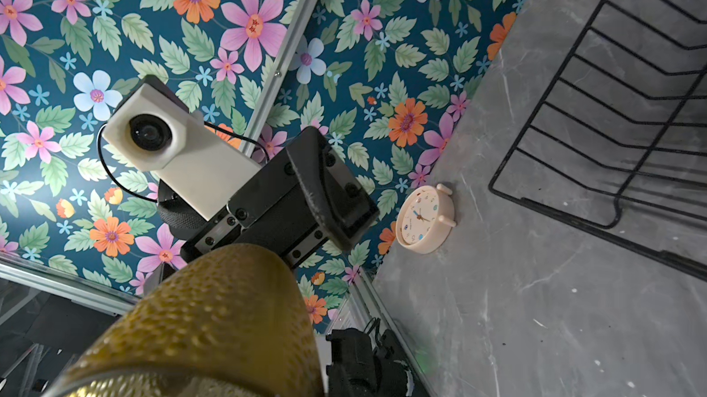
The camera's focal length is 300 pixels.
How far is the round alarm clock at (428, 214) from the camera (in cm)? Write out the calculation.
Actual size ≈ 13.4 cm
Opposite edges: (405, 247), (448, 188)
Size in pixels = sqrt((448 - 405)^2 + (247 - 188)^2) = 73 px
Depth = focal length * actual size / size in pixels = 300 * 13.4 / 73 = 55.1 cm
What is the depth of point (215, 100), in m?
0.632
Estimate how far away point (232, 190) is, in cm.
19.6
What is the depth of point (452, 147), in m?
0.636
